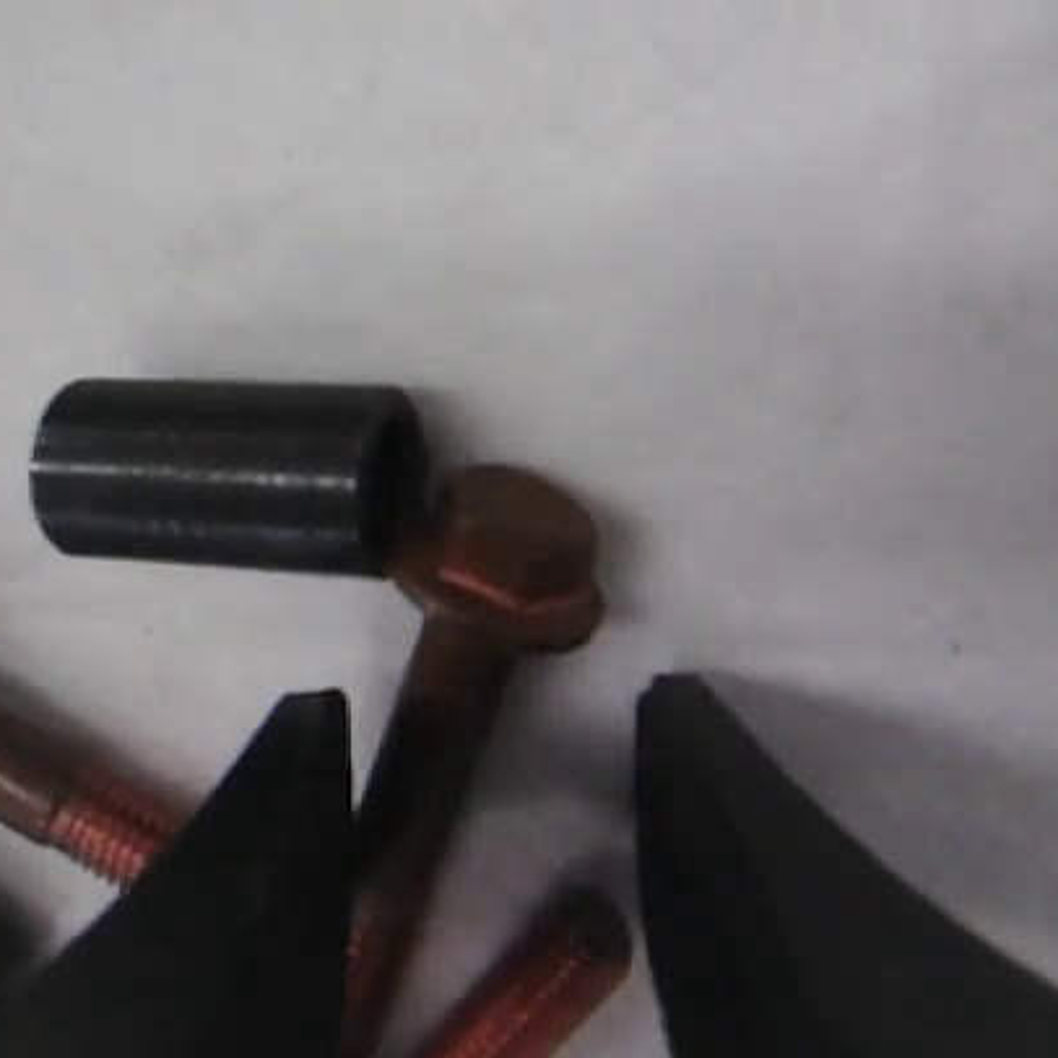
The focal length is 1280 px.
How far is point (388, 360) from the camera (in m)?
0.13
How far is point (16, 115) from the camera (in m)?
0.14
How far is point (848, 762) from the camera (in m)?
0.12
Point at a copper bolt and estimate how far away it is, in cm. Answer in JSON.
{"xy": [492, 567], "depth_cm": 11.0}
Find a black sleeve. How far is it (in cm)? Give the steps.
Location: (224, 479)
Opposite edges: (226, 564), (236, 383)
Apparent span = √((236 - 226)² + (564 - 383)²) = 181 px
Actual span ≈ 1.7 cm
Distance = focal length · actual span / apparent span = 1280 · 1.7 / 181 = 12.0 cm
